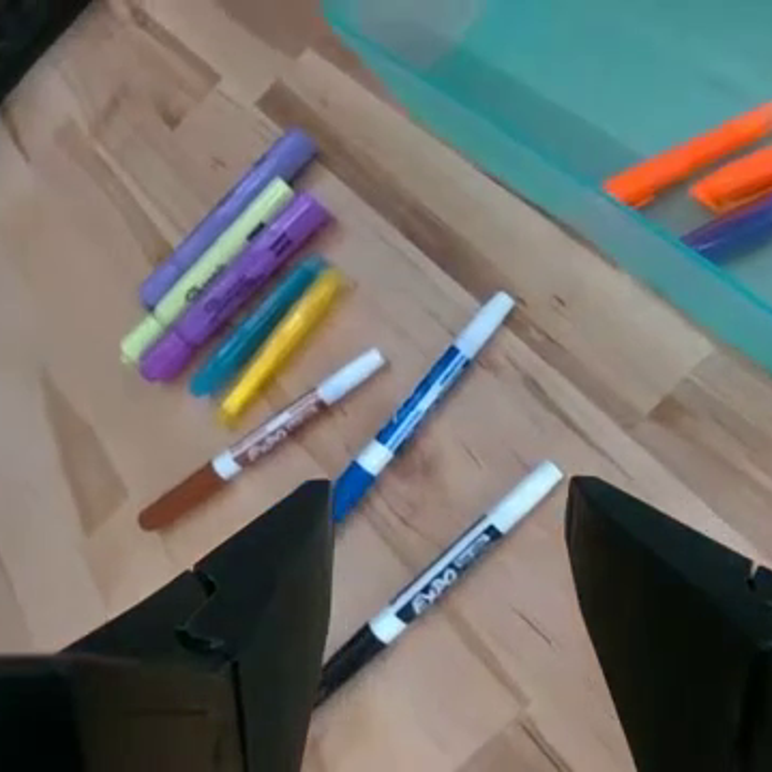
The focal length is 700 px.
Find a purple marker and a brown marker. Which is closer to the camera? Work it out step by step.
Purple marker: at (290, 151), depth ≈ 34.7 cm
Brown marker: at (305, 408), depth ≈ 29.9 cm
Comparison: 29.9 < 34.7
Closer to the camera: brown marker
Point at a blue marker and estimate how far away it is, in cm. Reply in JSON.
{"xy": [359, 479], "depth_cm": 27.6}
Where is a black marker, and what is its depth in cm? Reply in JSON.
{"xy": [419, 597], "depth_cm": 25.2}
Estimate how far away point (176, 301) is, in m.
0.345
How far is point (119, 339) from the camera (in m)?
0.374
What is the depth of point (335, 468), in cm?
29.4
